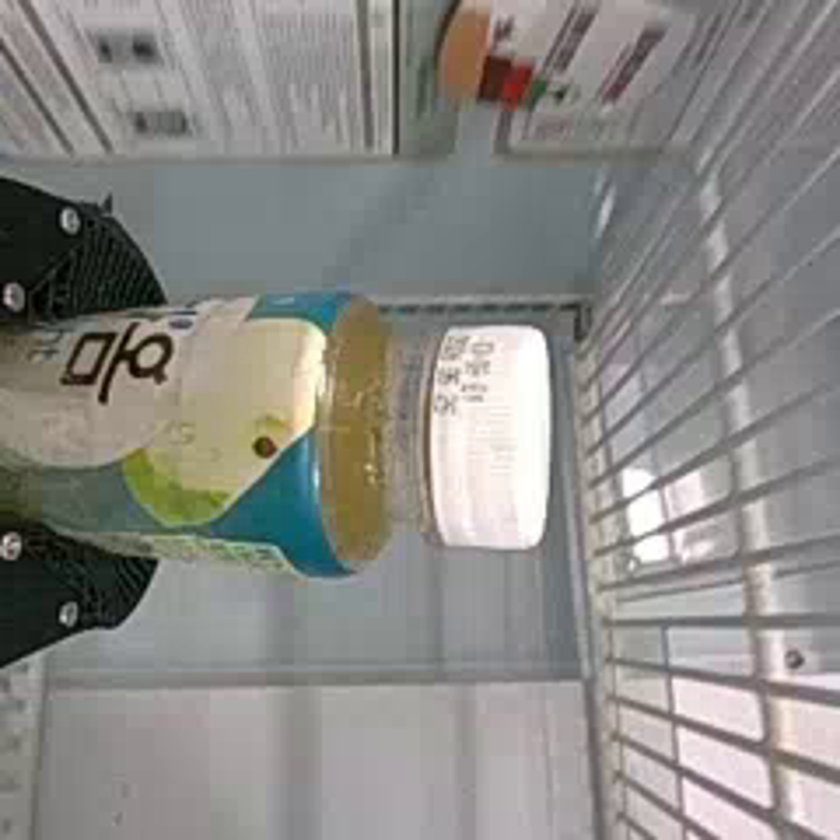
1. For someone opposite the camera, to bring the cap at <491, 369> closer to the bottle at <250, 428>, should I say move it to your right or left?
right
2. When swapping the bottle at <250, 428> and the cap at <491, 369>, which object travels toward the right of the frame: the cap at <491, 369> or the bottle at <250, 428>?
the bottle
